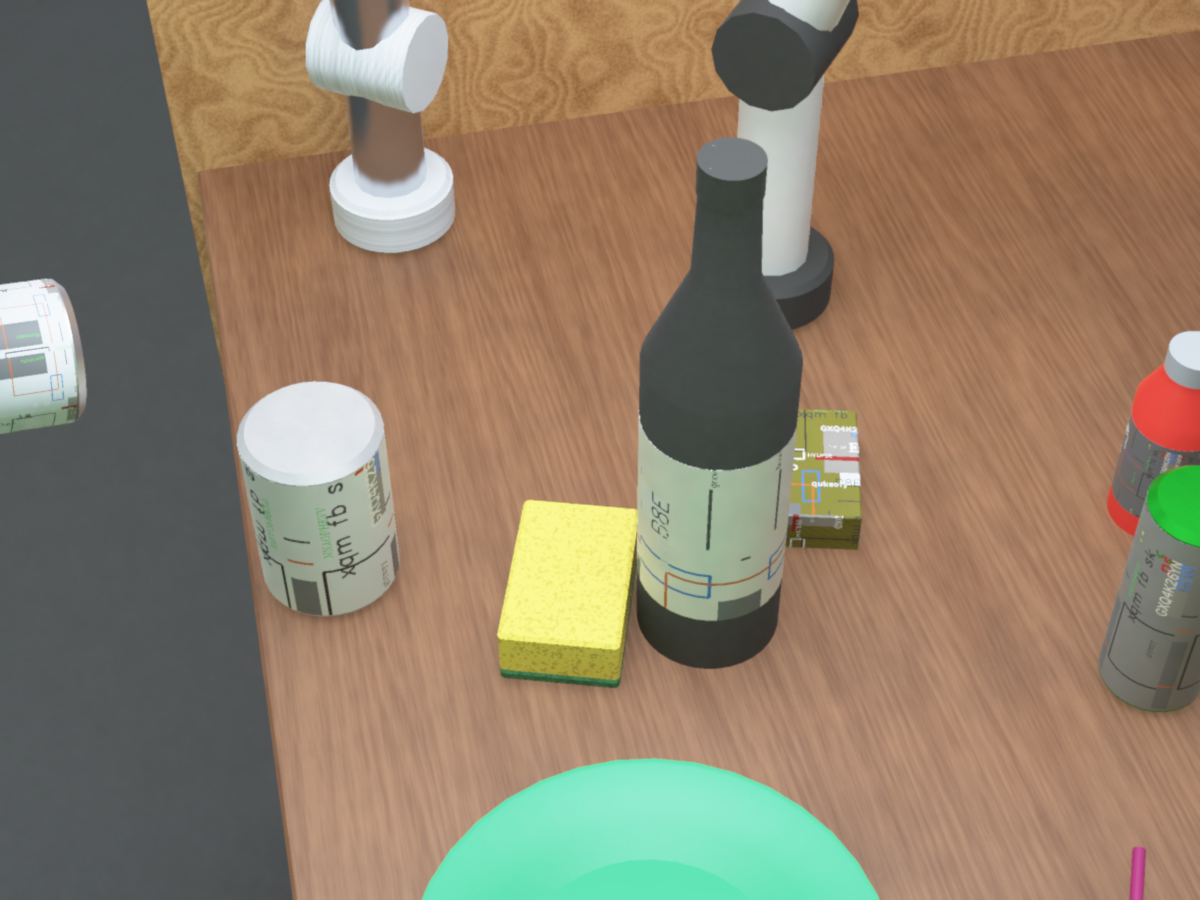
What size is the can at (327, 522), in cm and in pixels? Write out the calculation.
Actual span: about 12.6 cm
Edges: (299, 383), (346, 613)
Span in pixels = sqrt((346 - 299)^2 + (613 - 383)^2) = 235 px
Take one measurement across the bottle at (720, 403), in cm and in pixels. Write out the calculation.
Actual span: about 7.4 cm
Edges: (639, 398), (798, 408)
Span in pixels = sqrt((798 - 639)^2 + (408 - 398)^2) = 159 px
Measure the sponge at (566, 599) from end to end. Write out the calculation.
Actual span: about 9.9 cm
Edges: (555, 682), (580, 505)
Span in pixels = sqrt((580 - 555)^2 + (682 - 505)^2) = 179 px
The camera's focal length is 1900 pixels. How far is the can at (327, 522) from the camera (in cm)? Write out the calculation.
Depth = focal length * actual span / span in pixels = 1900 * 12.6 / 235 = 101.9 cm
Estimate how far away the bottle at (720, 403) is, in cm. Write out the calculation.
Depth = focal length * actual span / span in pixels = 1900 * 7.4 / 159 = 88.4 cm
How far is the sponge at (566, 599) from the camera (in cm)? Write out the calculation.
Depth = focal length * actual span / span in pixels = 1900 * 9.9 / 179 = 105.1 cm
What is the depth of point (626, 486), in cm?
108.2
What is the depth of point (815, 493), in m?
1.04
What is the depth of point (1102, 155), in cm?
129.4
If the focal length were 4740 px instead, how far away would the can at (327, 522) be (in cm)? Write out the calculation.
Depth = focal length * actual span / span in pixels = 4740 * 12.6 / 235 = 254.1 cm
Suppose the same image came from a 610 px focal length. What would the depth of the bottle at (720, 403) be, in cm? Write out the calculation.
Depth = focal length * actual span / span in pixels = 610 * 7.4 / 159 = 28.4 cm
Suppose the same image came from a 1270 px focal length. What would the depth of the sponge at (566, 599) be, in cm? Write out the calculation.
Depth = focal length * actual span / span in pixels = 1270 * 9.9 / 179 = 70.2 cm
